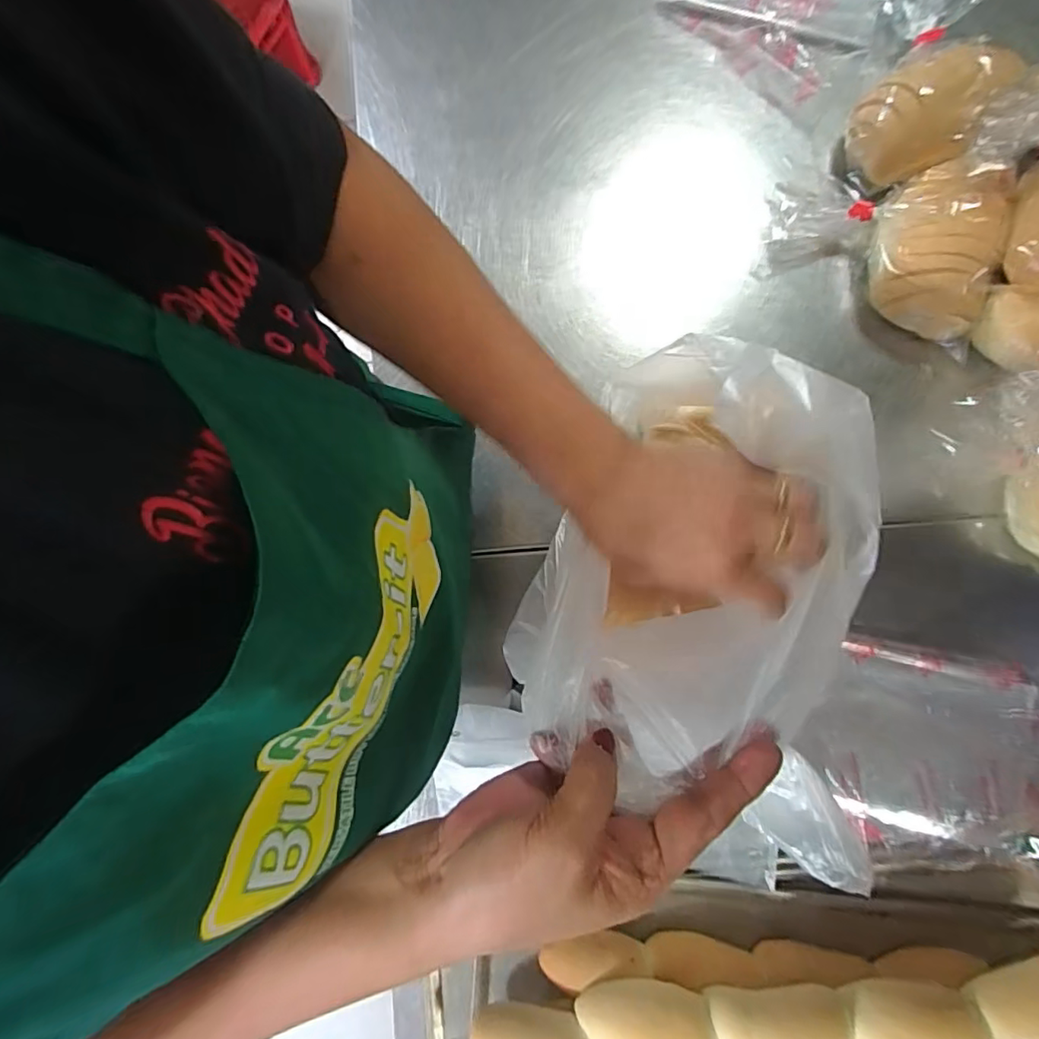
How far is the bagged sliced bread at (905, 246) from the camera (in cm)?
43.8
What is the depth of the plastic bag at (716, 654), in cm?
28.3
